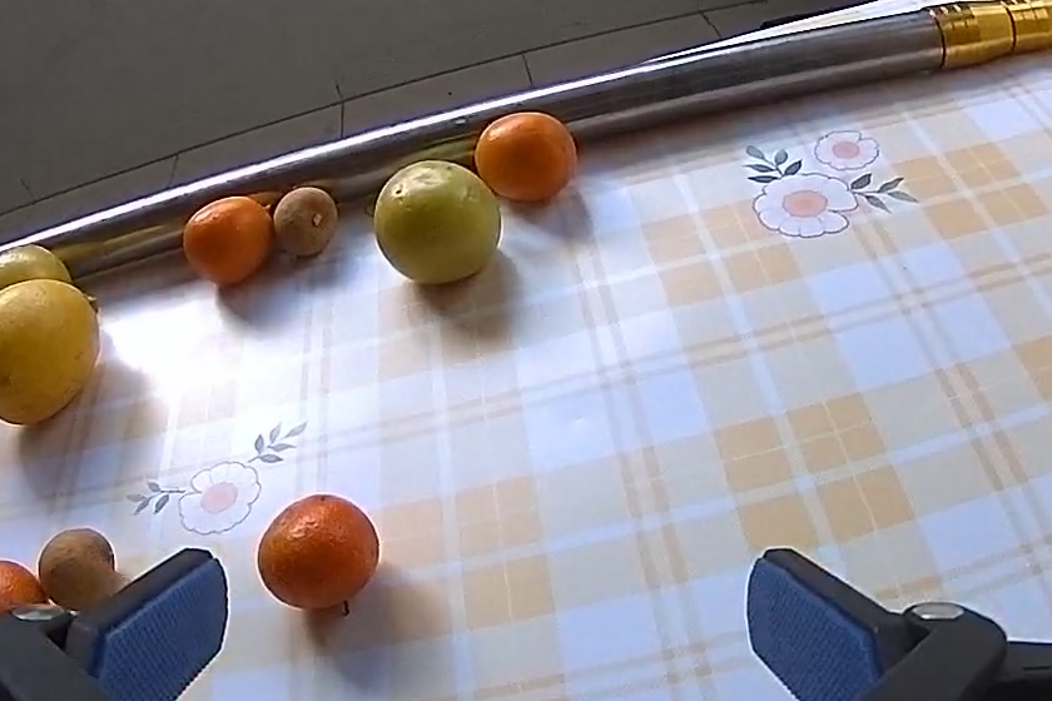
Pulling a string tight with the big yellow fruit at column 34, row 337 as the anchor and the small orange at column 318, row 552 as the far end, which way does it stretch in the image, left or right?
Right.
Which side of the image centre is crowded by the big yellow fruit at column 34, row 337, right or left?
Left.
Which half of the frame is the worse place to drop a tool that must not touch the small orange at column 318, row 552, right or left?
Left.
